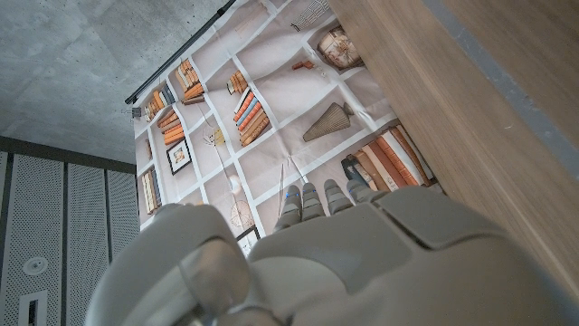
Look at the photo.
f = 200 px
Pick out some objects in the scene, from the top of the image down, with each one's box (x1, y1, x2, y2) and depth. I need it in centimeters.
light wooden panel: [329, 0, 579, 299]; 25.3 cm
bookshelf print backdrop: [135, 0, 397, 250]; 63.2 cm

